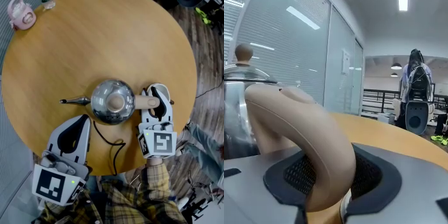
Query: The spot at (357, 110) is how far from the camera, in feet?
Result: Around 10.0 feet.
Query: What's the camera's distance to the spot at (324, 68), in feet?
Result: Around 4.1 feet.
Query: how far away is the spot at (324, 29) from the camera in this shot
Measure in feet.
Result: Around 3.4 feet.
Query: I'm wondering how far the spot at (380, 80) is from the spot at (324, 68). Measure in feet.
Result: Around 17.9 feet.
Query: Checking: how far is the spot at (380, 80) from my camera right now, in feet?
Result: Around 18.4 feet.
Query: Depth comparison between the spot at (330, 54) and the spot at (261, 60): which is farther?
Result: The spot at (330, 54).
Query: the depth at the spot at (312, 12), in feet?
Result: Around 2.6 feet.
